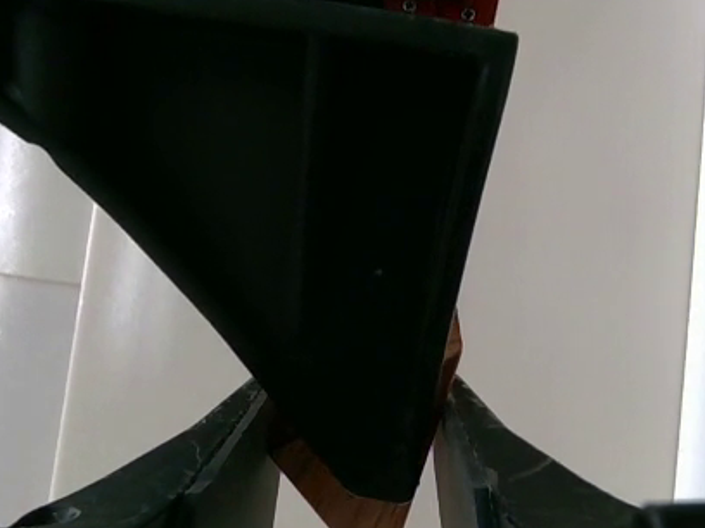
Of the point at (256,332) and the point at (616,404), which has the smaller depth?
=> The point at (256,332)
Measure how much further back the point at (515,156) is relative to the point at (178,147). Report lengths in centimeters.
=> 53.0 cm
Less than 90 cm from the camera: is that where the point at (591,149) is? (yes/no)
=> Yes
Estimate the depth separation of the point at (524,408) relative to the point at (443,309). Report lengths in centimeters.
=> 48.5 cm
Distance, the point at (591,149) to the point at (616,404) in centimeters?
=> 23.7 cm
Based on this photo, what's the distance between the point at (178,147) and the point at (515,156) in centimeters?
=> 56.4 cm
